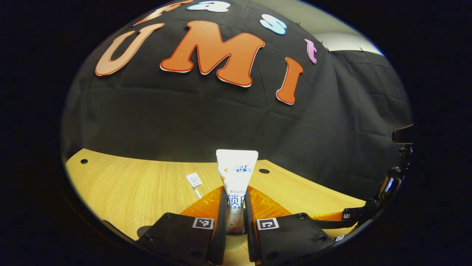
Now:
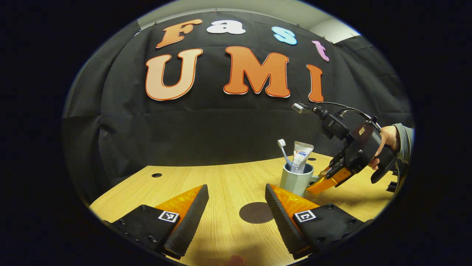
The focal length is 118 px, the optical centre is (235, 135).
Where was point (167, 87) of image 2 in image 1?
[110, 61]
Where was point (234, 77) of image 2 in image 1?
[179, 51]
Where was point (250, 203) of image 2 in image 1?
[150, 225]
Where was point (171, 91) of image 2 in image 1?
[110, 66]
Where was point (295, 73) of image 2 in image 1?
[268, 62]
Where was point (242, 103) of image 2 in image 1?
[181, 85]
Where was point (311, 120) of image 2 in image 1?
[273, 122]
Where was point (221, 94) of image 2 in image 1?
[156, 71]
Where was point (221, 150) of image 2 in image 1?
[146, 143]
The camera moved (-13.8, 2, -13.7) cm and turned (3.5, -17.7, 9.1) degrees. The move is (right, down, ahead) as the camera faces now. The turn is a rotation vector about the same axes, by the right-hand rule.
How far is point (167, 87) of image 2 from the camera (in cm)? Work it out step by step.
Same point in image 1: (110, 61)
Lens distortion: too large to triangulate
Estimated depth ≈ 44.2 cm
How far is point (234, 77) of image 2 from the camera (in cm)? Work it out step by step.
Same point in image 1: (179, 51)
Lens distortion: too large to triangulate
Estimated depth ≈ 49.8 cm
